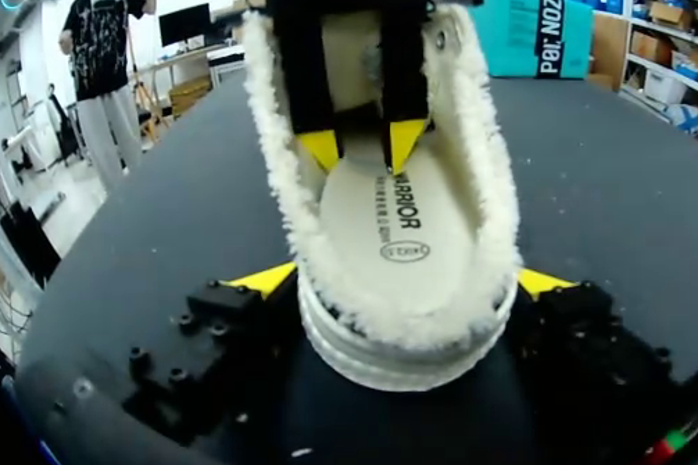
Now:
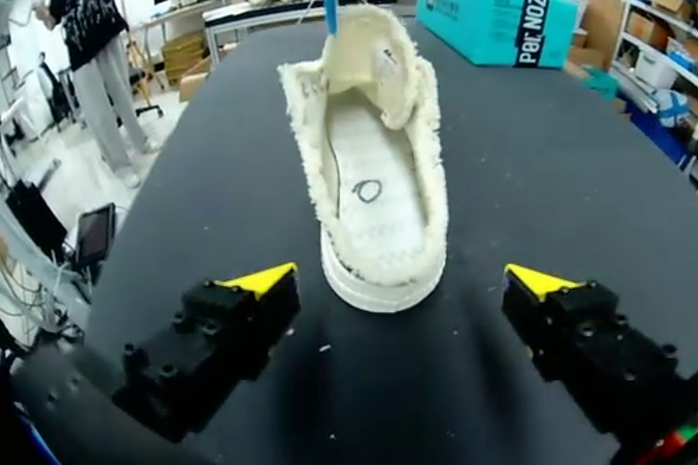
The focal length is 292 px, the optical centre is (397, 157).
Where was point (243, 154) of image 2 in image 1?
[222, 166]
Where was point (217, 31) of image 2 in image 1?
[221, 70]
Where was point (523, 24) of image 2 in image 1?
[541, 29]
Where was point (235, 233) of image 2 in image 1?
[191, 257]
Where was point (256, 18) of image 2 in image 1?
hidden
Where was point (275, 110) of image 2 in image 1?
hidden
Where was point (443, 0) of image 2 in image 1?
hidden
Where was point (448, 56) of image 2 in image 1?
hidden
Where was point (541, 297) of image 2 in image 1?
on the gripper
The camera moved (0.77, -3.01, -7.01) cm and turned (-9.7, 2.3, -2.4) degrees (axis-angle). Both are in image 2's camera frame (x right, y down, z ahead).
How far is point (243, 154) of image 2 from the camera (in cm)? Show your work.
Match in image 1: (222, 166)
Lens distortion: too large to triangulate
Estimated depth ≈ 26.6 cm
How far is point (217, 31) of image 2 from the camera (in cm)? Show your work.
Match in image 1: (221, 70)
Lens distortion: too large to triangulate
Estimated depth ≈ 110.9 cm
